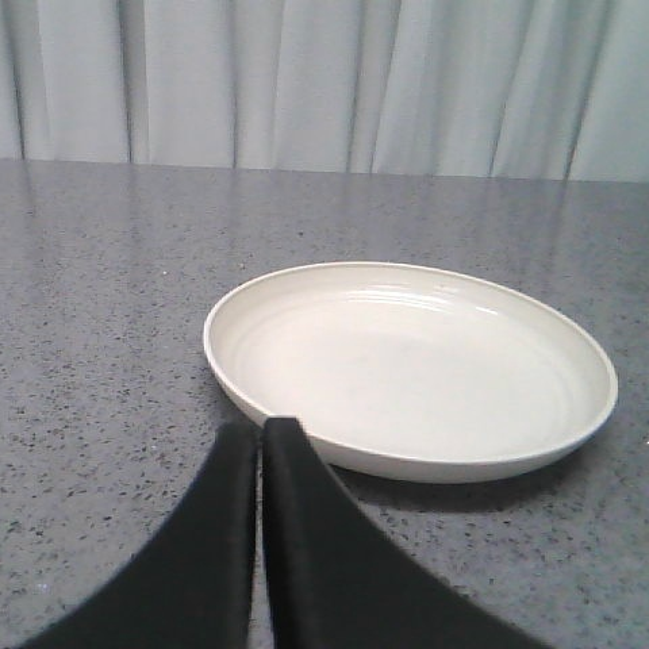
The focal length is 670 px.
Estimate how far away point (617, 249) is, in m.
0.550
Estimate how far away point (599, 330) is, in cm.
41.5
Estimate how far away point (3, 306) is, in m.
0.423
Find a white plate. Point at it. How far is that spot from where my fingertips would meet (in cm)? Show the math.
Where the fingertips would meet: at (258, 460), depth ≈ 12.0 cm
White plate: at (425, 375), depth ≈ 34.4 cm
Ahead = object depth - fingertip depth = 34.4 - 12.0 = 22.4 cm
Right of the fingertips ≈ 8.6 cm
Down from the fingertips ≈ 1.2 cm
Distance = √(ahead² + right² + down²) = √(22.4² + 8.6² + 1.2²) = 24.0 cm
